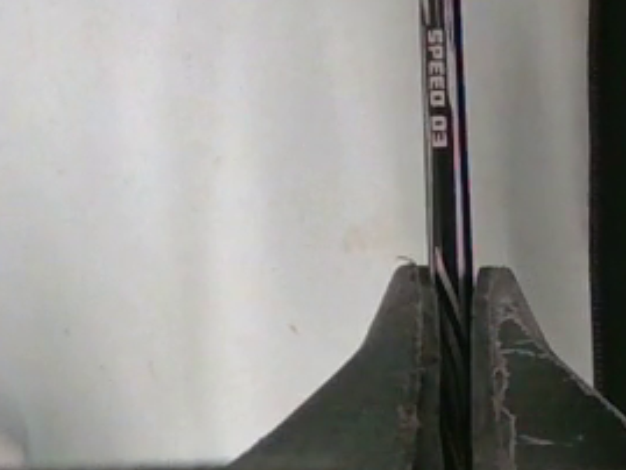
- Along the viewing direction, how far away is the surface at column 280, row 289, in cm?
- That's 33.8 centimeters.
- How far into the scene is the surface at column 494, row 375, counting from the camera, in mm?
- It's about 101 millimeters away.
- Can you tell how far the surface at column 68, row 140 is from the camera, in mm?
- Roughly 377 millimeters from the viewpoint.
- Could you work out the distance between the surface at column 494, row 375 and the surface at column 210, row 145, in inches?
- Approximately 10.3 inches.
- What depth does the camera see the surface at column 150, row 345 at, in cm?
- It's roughly 35.7 centimeters from the lens.
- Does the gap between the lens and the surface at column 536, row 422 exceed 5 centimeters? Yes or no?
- yes
